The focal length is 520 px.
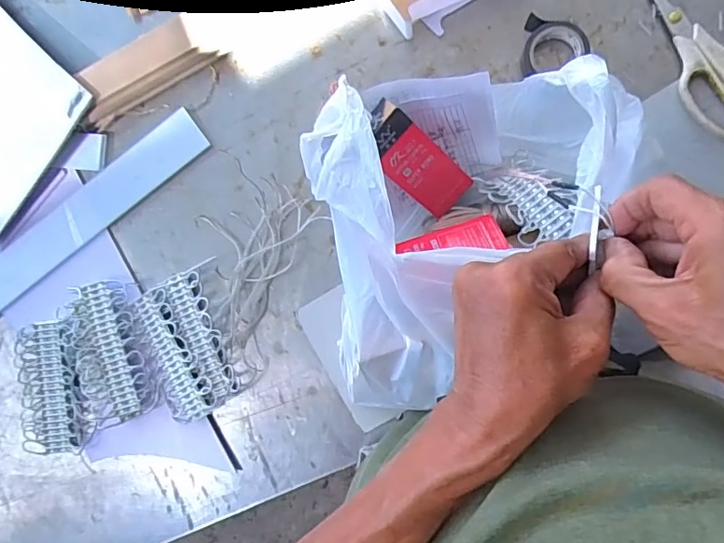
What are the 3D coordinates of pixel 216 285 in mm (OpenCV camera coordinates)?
(-149, 15, 532)

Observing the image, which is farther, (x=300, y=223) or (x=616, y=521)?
(x=300, y=223)

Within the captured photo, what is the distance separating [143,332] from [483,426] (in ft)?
1.290

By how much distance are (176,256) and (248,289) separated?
3.49 inches

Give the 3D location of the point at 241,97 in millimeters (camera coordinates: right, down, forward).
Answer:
(-126, -181, 539)

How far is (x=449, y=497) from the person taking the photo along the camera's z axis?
0.269m

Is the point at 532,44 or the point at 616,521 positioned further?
the point at 532,44

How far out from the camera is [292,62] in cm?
53.3

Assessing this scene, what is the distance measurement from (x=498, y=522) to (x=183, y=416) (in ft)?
1.224

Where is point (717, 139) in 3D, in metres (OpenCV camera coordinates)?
(0.320, -0.119, 0.467)

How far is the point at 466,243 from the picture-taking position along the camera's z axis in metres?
0.429

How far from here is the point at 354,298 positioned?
0.429 metres

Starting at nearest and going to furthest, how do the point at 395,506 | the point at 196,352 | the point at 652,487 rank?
the point at 652,487
the point at 395,506
the point at 196,352

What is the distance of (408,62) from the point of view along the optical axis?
0.515 metres

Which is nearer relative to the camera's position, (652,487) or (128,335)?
(652,487)

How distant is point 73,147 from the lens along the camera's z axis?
0.552 m

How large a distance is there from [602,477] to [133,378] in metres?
0.448

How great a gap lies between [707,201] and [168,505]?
1.791 feet

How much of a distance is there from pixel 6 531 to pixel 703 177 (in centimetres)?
80.0

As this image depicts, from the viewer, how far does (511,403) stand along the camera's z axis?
25.9cm

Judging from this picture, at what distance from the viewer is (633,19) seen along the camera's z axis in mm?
484

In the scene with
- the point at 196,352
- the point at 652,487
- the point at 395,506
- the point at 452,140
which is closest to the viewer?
the point at 652,487

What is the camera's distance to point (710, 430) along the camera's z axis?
276 mm
